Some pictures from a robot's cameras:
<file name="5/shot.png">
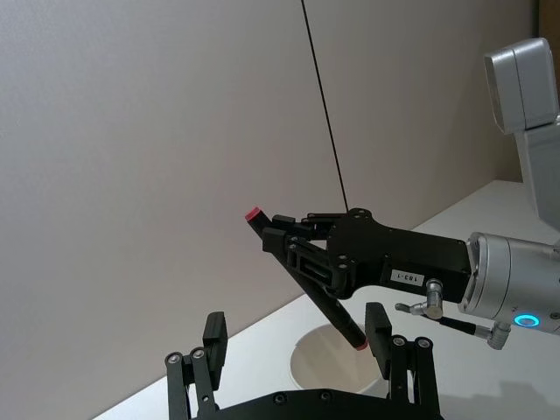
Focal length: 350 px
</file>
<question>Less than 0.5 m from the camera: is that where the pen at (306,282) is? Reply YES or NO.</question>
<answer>YES</answer>
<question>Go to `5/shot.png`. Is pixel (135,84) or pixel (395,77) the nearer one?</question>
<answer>pixel (135,84)</answer>
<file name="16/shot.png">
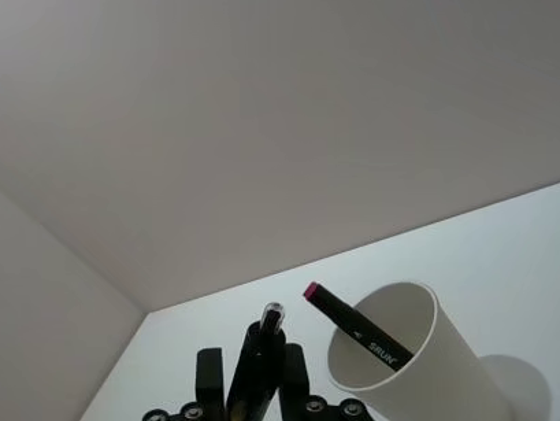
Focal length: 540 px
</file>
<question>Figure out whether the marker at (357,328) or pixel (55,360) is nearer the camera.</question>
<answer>marker at (357,328)</answer>
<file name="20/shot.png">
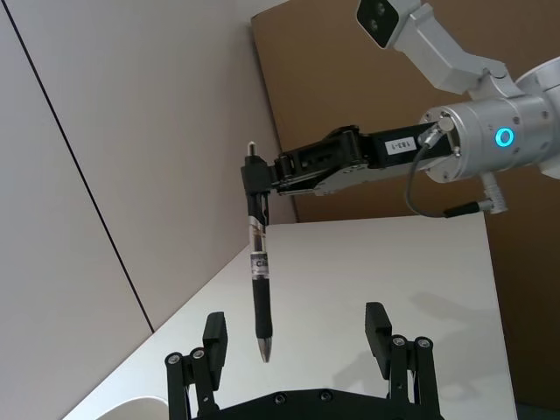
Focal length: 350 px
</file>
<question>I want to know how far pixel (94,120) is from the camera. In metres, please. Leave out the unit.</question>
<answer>0.511</answer>
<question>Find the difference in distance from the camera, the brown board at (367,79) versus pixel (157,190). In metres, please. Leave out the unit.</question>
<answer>0.159</answer>
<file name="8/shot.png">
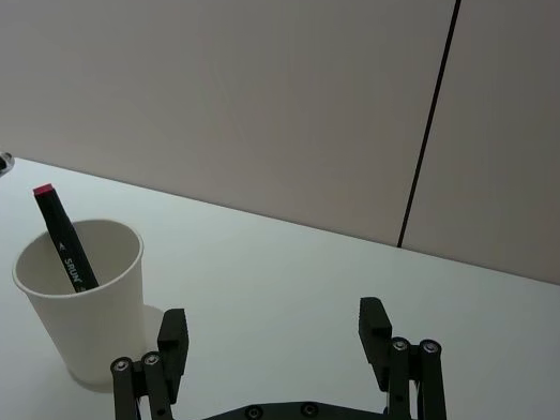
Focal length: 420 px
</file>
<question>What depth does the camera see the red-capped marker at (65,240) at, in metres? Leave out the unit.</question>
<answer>0.314</answer>
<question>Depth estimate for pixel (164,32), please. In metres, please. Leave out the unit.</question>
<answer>0.451</answer>
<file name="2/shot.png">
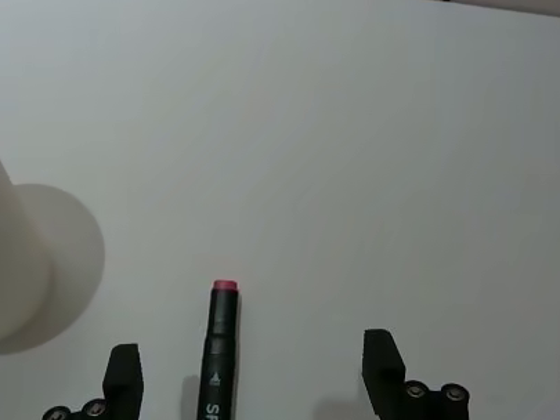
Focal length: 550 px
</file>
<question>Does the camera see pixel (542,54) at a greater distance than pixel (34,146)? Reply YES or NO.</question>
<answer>YES</answer>
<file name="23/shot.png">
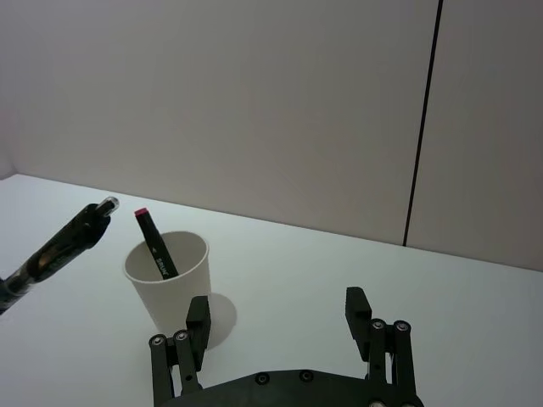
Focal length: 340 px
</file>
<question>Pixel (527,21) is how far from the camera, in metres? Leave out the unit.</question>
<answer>0.319</answer>
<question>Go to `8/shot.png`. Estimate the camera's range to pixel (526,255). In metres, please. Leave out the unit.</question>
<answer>0.455</answer>
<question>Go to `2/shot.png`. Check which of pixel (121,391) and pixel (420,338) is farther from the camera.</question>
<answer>pixel (420,338)</answer>
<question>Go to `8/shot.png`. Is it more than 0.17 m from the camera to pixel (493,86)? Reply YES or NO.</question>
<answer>YES</answer>
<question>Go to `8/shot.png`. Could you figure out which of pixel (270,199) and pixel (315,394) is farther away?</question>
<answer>pixel (270,199)</answer>
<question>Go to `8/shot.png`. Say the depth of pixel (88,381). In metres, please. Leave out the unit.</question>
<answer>0.330</answer>
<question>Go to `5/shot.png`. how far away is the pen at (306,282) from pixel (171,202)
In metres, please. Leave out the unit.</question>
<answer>0.263</answer>
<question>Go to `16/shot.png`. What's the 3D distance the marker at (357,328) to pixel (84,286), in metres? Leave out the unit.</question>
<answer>0.720</answer>
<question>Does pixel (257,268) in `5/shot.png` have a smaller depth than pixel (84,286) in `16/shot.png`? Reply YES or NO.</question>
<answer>YES</answer>
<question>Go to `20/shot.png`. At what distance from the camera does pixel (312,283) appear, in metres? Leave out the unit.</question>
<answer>0.614</answer>
